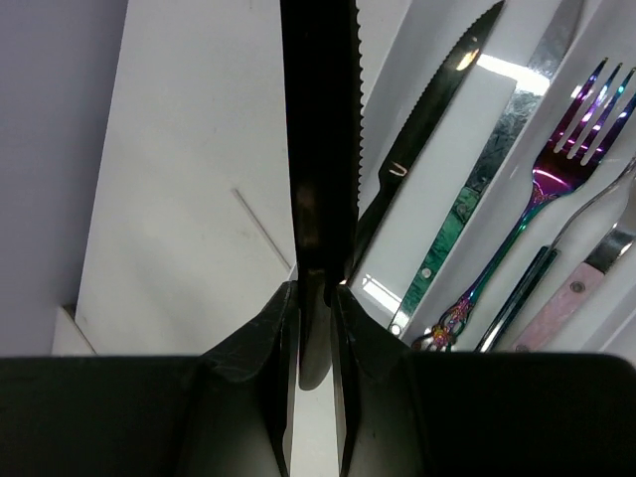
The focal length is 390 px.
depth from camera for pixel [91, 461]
roughly 1.2in
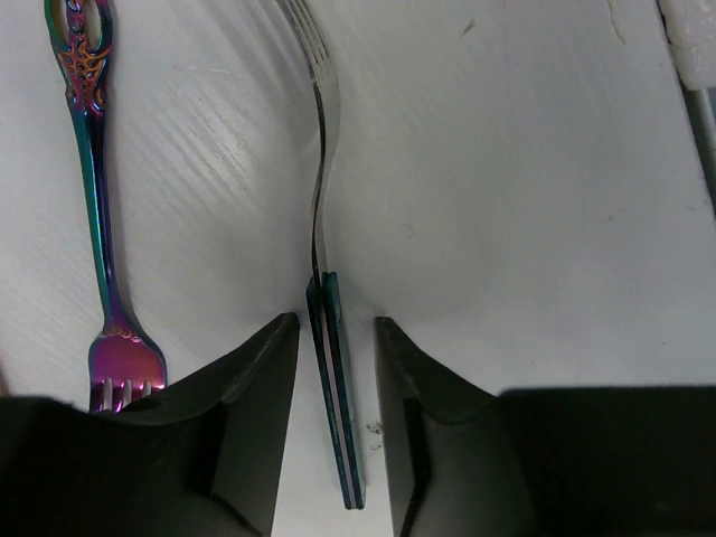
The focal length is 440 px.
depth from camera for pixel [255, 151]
roughly 4.7in
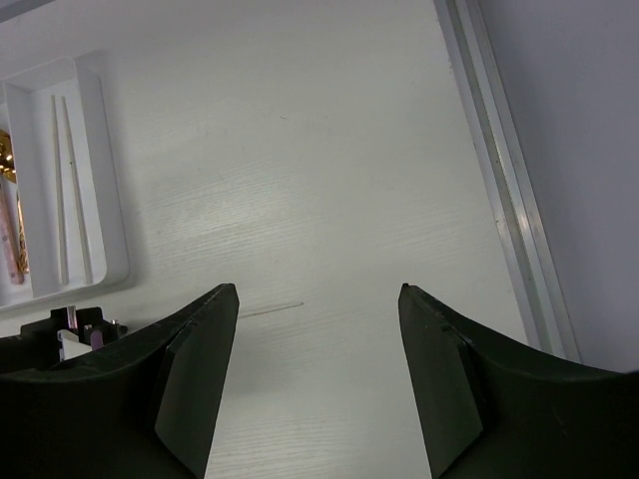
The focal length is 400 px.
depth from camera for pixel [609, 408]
roughly 1.8in
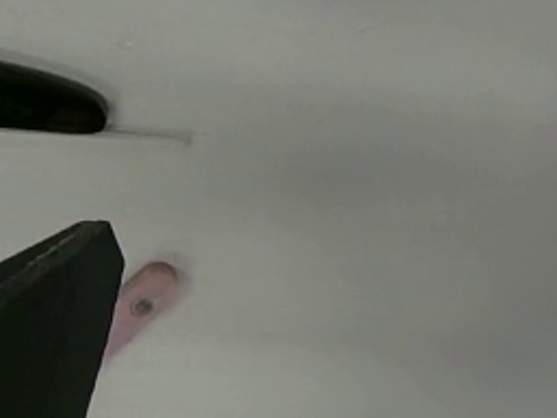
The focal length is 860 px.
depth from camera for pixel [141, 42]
roughly 8.5in
